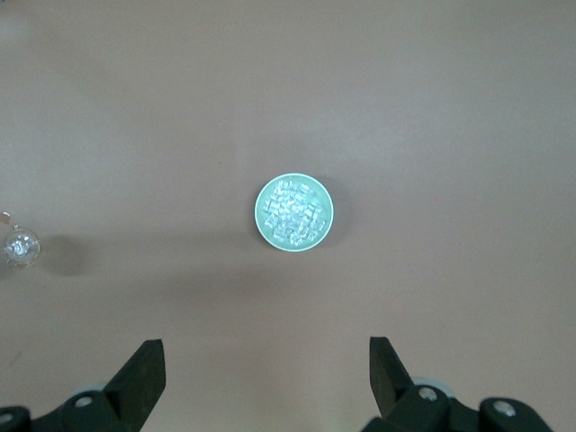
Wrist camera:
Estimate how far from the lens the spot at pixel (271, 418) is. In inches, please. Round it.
28 inches.
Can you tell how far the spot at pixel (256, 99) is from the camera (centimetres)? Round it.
63 centimetres.
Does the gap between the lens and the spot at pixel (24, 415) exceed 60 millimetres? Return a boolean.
True
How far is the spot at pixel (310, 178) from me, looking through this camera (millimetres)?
600 millimetres.
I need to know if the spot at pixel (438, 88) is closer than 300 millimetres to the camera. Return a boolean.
False
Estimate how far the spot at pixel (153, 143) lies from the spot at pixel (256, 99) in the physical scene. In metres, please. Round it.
0.21 metres.
